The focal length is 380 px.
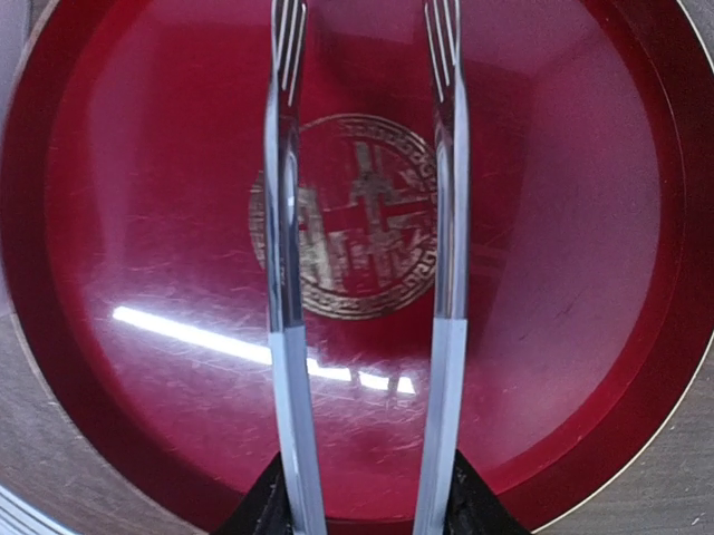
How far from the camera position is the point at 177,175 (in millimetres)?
124

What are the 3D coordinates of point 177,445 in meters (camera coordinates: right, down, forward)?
(-0.085, 0.083, 0.146)

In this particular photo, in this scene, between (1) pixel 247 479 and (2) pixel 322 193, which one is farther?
(1) pixel 247 479

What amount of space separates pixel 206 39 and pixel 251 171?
0.055 m

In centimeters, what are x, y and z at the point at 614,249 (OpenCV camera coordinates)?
(9.7, -0.6, 12.4)

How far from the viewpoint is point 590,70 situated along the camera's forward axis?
0.365 ft

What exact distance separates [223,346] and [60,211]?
96 millimetres

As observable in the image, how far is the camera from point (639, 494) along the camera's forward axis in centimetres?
15.1

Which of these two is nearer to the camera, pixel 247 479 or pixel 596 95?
pixel 596 95

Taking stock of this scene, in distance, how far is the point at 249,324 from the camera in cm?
13.4

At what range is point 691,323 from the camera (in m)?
0.115

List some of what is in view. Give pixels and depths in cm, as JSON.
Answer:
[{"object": "red plate", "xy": [569, 223], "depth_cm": 12.3}]

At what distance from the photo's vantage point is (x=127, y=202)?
4.99 inches

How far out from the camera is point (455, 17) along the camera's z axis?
110mm

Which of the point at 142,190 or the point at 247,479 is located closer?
the point at 142,190

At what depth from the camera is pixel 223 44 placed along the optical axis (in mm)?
115

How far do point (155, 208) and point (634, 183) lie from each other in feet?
0.602
